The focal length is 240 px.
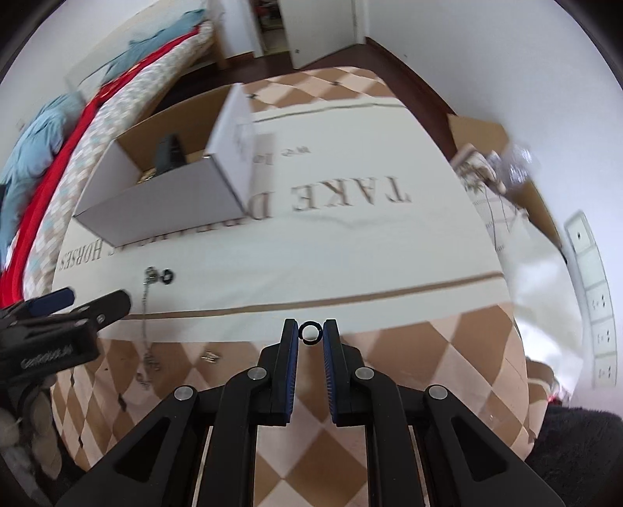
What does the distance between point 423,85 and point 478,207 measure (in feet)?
3.164

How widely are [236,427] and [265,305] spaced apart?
0.364 ft

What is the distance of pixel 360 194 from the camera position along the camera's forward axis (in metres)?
0.188

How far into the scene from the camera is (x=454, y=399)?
60mm

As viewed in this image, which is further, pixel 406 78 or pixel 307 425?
pixel 406 78

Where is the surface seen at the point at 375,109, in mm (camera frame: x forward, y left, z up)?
(235, -79, 184)

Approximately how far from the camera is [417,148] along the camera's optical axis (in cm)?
20.4

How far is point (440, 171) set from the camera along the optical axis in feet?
0.626

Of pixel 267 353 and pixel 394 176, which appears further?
pixel 394 176

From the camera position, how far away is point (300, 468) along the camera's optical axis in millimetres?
116

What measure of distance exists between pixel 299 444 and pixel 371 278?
0.404 feet

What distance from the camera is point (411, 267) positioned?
16.0 cm

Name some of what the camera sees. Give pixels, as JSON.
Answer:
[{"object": "chain", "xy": [151, 275]}, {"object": "small black ring", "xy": [310, 332]}]

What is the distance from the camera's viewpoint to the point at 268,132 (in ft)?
0.780

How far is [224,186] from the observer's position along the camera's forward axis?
0.157 meters

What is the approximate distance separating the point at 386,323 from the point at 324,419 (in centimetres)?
7.4

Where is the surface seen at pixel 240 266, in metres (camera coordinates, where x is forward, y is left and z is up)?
(0.177, 0.052, -0.001)

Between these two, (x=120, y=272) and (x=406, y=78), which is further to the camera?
(x=406, y=78)
